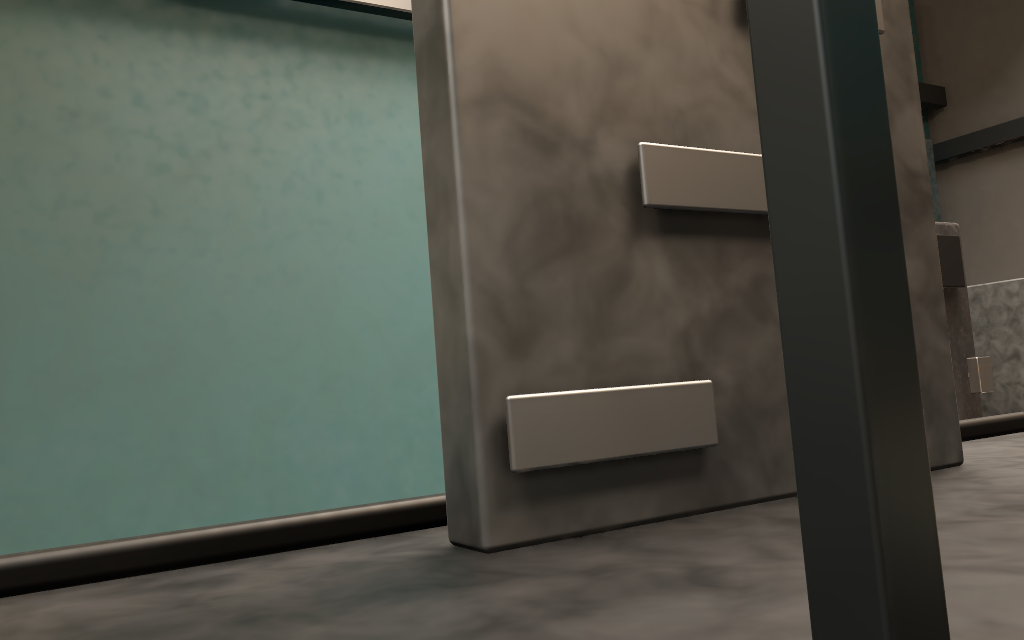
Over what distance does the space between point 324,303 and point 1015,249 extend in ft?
13.542

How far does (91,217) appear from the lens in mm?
2953

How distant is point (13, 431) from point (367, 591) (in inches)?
109.35

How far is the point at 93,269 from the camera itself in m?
2.938

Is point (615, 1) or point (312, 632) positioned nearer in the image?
point (312, 632)

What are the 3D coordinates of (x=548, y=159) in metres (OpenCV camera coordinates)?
(0.026, -0.113, 0.599)

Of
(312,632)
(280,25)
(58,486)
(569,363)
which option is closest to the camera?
(312,632)

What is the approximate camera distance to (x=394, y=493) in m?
3.398

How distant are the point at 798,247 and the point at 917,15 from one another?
626.3 centimetres

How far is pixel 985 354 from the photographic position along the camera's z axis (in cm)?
409.4

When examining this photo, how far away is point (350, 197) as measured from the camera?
3.446 metres

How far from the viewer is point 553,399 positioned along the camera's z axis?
566 mm

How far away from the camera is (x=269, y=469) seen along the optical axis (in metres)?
3.162

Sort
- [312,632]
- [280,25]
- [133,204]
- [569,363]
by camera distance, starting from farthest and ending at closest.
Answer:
[280,25] > [133,204] > [569,363] > [312,632]

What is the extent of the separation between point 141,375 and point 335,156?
113.1 centimetres

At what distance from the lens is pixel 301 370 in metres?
3.265

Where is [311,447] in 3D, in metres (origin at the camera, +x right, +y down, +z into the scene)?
(-0.766, 0.487, 3.250)

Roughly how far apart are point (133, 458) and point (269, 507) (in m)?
0.509

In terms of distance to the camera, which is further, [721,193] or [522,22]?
[721,193]

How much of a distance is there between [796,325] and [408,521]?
1.605ft

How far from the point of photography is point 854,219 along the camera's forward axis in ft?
0.681

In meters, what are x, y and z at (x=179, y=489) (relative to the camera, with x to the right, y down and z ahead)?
(-1.172, 0.597, 2.998)
